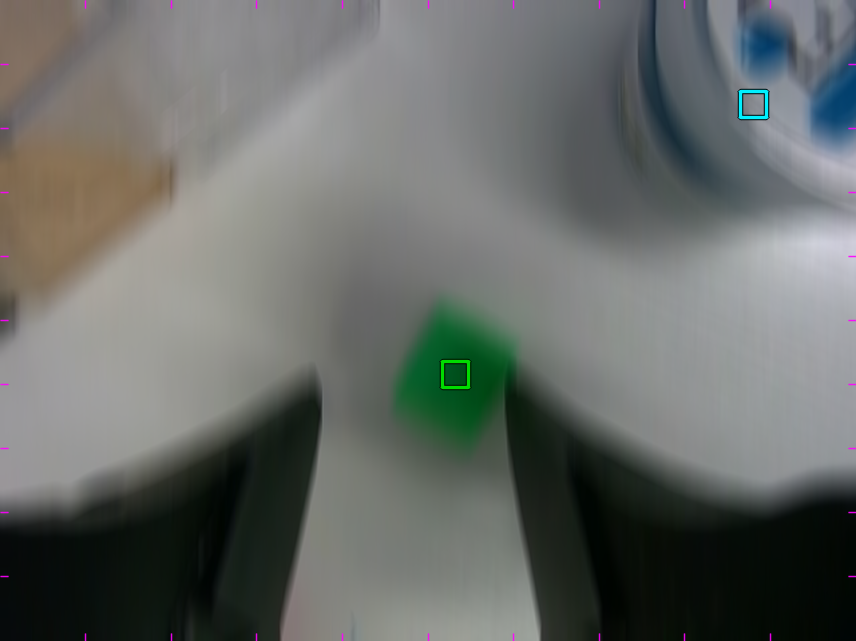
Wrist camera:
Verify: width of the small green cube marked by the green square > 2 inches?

No

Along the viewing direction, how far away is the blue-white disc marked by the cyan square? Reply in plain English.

The range from the camera to the blue-white disc marked by the cyan square is 2.6 inches.

